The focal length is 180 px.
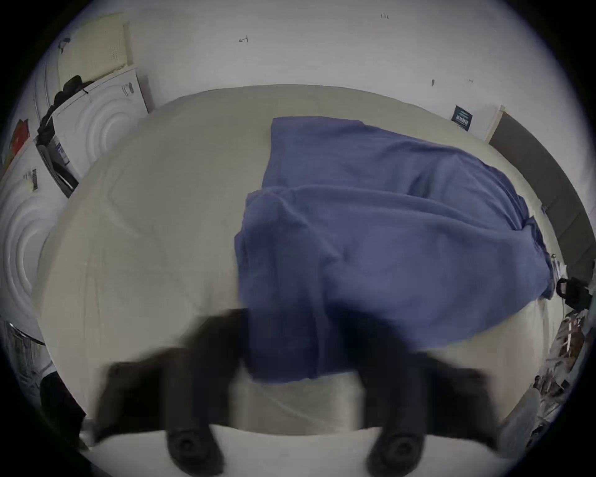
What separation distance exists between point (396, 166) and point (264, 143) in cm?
19.2

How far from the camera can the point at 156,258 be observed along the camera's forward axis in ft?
0.452

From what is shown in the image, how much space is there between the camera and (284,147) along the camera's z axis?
22.4 cm

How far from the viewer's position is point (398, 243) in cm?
16.8

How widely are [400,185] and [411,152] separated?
10.8cm

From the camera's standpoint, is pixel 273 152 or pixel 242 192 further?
pixel 273 152

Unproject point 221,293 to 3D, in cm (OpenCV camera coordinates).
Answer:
(-6.1, 4.2, 12.6)

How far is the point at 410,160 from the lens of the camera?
21.9 cm

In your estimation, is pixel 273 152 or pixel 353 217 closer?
pixel 353 217

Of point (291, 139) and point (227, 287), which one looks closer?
point (227, 287)

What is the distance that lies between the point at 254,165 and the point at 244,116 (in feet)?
0.702

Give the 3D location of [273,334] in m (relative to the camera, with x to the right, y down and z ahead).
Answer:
(-0.019, 0.075, 0.124)

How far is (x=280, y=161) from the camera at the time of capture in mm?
207

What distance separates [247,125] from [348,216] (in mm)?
263

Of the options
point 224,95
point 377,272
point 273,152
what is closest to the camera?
point 377,272

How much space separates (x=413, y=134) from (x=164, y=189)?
0.499m

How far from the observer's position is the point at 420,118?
43.8 centimetres

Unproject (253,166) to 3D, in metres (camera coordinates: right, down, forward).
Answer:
(-0.056, -0.091, 0.204)

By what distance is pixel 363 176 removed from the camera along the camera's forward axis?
19.3 cm

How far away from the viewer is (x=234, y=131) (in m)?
0.264

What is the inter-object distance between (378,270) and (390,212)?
72mm

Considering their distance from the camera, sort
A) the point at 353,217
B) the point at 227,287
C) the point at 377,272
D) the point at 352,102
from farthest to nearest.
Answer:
the point at 352,102
the point at 353,217
the point at 377,272
the point at 227,287

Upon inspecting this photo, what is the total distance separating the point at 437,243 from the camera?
0.168 meters
